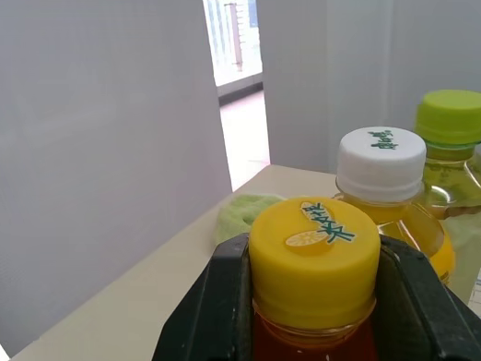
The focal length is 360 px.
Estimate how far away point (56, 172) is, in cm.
61.1
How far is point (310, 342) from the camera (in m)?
0.080
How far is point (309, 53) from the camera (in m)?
0.842
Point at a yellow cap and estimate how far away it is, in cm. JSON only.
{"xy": [313, 245], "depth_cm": 7.9}
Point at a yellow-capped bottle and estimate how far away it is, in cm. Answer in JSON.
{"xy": [381, 161], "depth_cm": 10.4}
